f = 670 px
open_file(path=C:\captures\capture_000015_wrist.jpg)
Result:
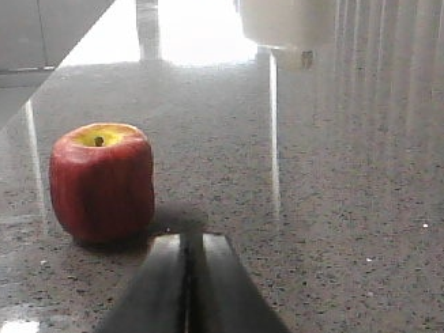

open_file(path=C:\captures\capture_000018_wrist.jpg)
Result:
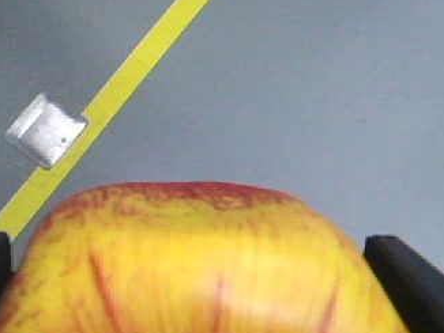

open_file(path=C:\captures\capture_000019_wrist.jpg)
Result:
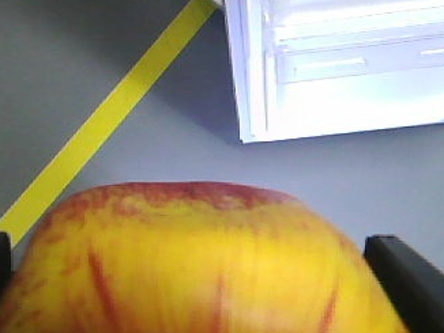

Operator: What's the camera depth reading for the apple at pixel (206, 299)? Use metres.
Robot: 0.085 m
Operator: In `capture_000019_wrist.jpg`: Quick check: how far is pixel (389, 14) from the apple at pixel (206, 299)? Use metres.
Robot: 0.707 m
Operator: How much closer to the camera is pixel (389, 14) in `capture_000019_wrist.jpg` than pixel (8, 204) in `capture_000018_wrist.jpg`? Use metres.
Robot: 0.400 m
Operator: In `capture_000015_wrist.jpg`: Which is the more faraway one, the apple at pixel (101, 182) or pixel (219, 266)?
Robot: the apple at pixel (101, 182)
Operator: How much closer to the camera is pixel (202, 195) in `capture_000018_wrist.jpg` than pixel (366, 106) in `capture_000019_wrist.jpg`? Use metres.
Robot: 0.903 m
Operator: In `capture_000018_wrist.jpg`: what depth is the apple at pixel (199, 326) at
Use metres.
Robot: 0.092 m
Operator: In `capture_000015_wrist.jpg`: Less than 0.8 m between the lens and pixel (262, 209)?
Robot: yes
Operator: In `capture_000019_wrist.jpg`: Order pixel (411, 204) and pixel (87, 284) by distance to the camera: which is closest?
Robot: pixel (87, 284)
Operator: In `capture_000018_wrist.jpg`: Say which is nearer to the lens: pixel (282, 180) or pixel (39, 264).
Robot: pixel (39, 264)
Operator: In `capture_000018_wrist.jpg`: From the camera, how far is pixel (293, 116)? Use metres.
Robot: 1.169 m
